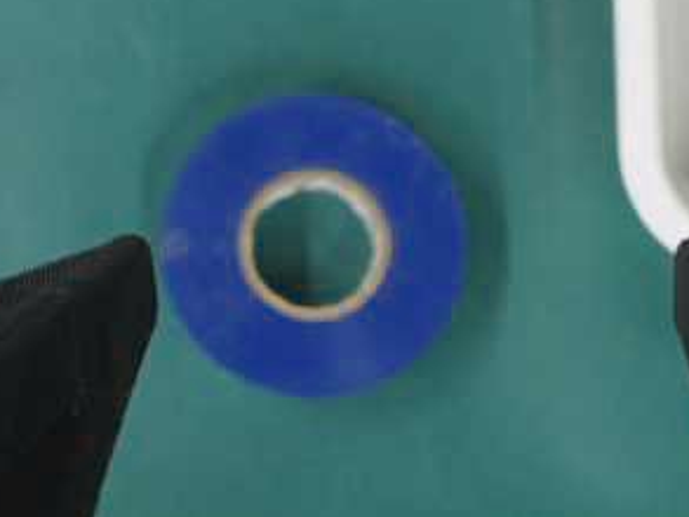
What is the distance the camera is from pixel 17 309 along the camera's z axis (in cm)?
12.5

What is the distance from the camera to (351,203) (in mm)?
380

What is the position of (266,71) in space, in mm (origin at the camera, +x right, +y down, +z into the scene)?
(-20, -48, 391)

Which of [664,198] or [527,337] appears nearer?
[664,198]

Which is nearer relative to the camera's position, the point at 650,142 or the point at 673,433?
the point at 650,142

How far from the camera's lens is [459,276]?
376mm

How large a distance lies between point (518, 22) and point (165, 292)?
0.376 feet

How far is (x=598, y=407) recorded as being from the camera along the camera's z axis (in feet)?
1.275

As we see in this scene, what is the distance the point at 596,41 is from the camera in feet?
1.303

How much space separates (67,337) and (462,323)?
26.6 cm

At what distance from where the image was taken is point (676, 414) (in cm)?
39.0

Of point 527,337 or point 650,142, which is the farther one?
point 527,337

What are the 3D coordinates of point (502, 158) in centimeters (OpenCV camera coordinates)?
(4.1, -2.6, 39.3)

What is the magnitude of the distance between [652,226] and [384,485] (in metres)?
0.093

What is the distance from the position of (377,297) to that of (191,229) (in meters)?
0.048

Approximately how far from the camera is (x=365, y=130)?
37.8cm

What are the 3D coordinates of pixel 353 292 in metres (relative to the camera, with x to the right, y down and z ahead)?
(0.002, 0.009, 0.385)

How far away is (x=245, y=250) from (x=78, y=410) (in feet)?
0.792

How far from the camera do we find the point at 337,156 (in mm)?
377

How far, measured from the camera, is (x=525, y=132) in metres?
0.394

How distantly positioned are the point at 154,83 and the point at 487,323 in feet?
0.342
